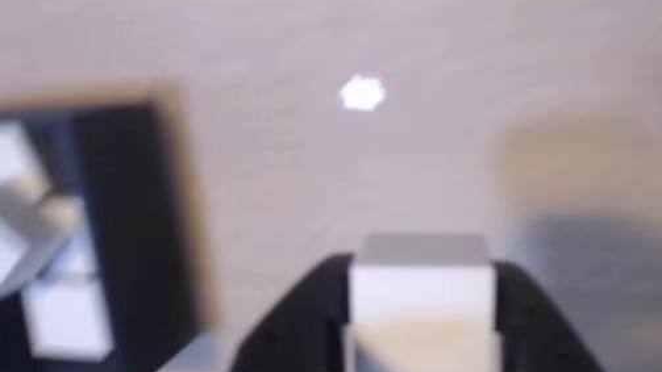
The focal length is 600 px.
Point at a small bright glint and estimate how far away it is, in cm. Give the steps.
Position in the image: (359, 93)
Opposite edges: (338, 92), (386, 92)
Apparent size = 386 - 338 = 48 px
Actual size: about 1.5 cm
Depth = focal length * actual size / apparent size = 600 * 1.5 / 48 = 18.8 cm
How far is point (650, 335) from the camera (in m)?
0.186
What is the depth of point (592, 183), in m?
0.184
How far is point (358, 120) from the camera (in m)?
0.190
